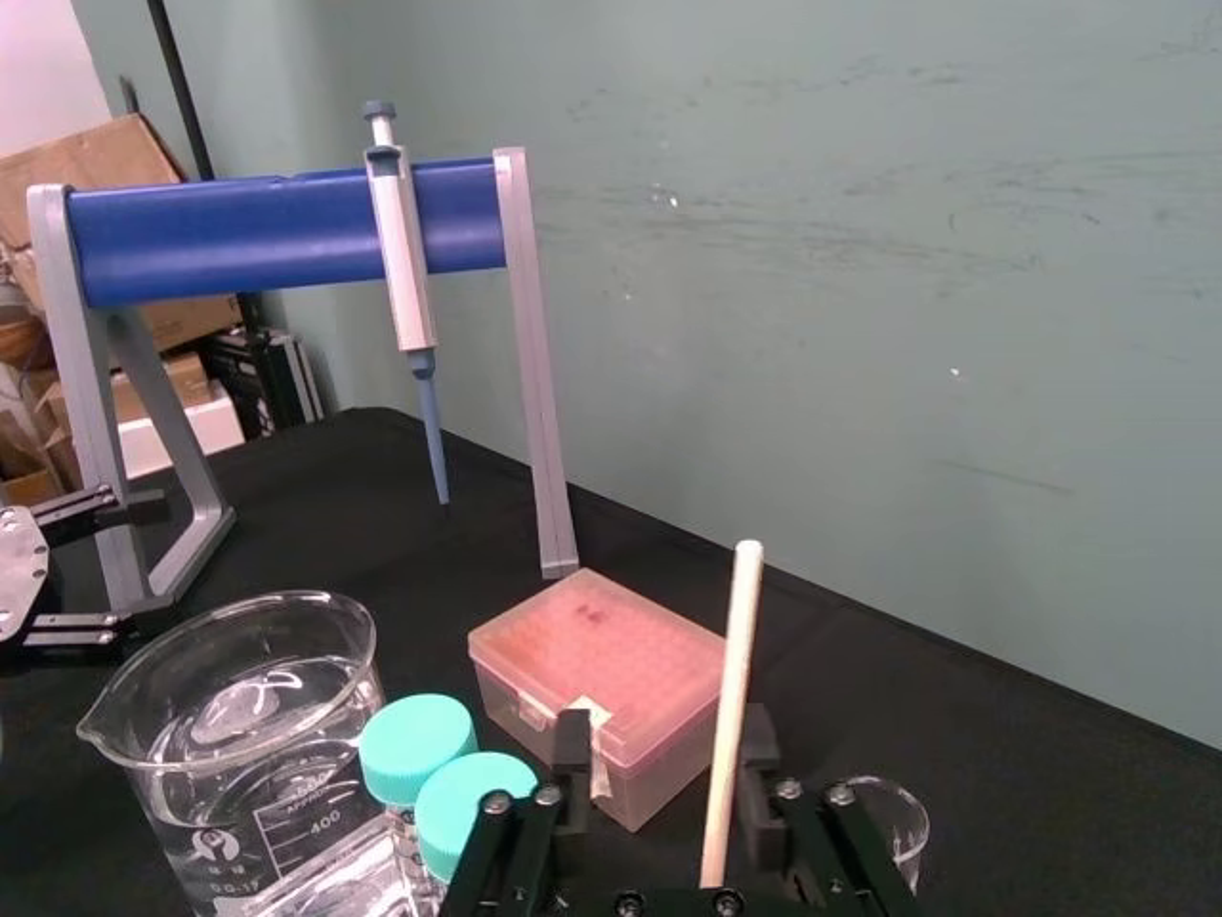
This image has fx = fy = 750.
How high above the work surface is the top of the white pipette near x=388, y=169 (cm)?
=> 27.9 centimetres.
